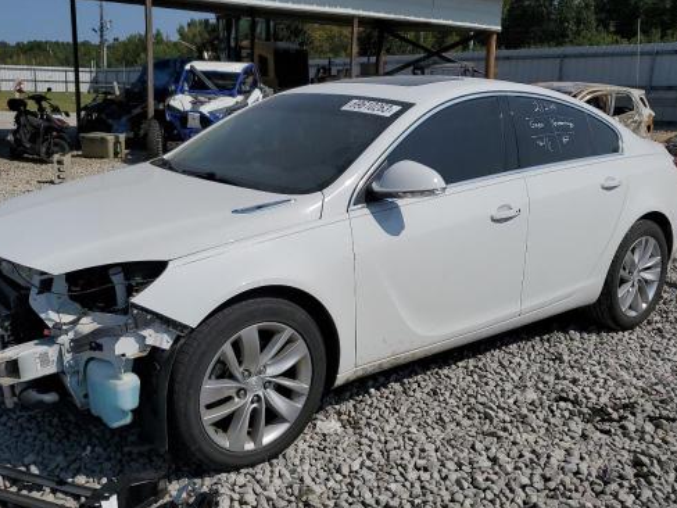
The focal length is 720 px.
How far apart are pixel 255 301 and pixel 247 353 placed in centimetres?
22

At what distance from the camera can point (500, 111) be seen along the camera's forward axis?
4117 mm

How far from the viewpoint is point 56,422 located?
348 centimetres

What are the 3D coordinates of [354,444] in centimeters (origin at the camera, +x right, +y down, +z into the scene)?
(7, 90, 340)

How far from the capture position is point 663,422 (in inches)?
146

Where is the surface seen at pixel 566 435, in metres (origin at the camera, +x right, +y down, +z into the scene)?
(1.12, 0.89, 3.56)

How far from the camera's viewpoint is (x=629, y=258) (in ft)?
15.7

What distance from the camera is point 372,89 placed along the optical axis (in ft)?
13.5

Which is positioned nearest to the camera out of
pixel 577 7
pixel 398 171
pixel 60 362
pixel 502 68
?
pixel 60 362

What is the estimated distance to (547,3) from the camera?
6134 cm

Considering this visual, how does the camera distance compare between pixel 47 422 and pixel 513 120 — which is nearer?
pixel 47 422

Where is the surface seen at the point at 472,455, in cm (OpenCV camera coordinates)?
(62, 93, 333)

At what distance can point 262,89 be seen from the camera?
15771 millimetres

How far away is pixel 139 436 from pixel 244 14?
58.1ft

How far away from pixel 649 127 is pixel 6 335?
13.6 metres

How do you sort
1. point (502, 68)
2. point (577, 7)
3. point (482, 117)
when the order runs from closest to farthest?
point (482, 117) → point (502, 68) → point (577, 7)

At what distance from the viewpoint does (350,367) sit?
3.41 meters

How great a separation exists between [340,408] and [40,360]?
1.56 meters

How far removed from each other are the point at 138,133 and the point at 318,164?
1299 centimetres

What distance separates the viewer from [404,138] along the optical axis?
3607 mm

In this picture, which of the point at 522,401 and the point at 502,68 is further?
the point at 502,68

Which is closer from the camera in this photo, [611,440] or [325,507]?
[325,507]

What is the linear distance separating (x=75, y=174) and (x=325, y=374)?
999cm
